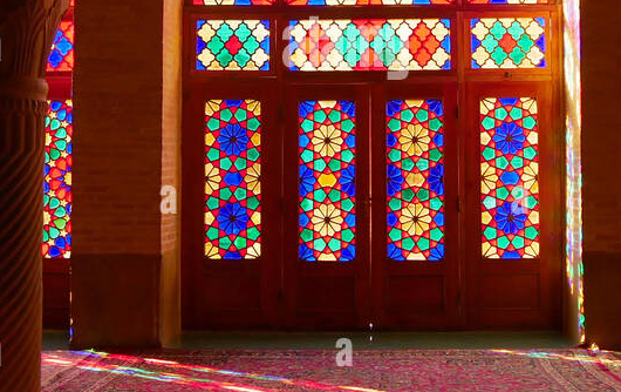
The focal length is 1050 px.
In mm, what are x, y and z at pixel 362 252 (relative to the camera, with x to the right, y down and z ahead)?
(481, 513, 9667)

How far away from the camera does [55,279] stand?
9744 millimetres

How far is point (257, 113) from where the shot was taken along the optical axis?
31.7ft

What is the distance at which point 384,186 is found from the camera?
963cm

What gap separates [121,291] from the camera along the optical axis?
29.3 feet

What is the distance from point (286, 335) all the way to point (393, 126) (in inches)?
83.4

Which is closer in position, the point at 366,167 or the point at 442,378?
the point at 442,378

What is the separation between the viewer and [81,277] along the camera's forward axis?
891 cm

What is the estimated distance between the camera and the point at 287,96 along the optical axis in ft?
31.6

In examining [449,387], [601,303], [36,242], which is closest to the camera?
[36,242]

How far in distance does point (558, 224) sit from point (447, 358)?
1.87m

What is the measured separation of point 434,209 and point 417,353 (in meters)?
1.49

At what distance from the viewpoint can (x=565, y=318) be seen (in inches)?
370

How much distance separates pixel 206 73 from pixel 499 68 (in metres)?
2.71

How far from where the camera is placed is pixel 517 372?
25.8 ft

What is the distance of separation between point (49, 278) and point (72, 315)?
3.09 feet

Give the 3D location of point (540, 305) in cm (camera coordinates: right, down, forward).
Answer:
(210, 99, 962)

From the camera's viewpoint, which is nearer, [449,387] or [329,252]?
[449,387]

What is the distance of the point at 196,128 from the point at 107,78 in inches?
41.5

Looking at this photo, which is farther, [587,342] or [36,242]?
[587,342]

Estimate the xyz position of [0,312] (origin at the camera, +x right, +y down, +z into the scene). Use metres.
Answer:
(-1.55, 0.58, 5.37)

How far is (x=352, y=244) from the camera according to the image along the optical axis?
31.7 ft

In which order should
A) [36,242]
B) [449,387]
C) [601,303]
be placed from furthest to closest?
[601,303] > [449,387] > [36,242]
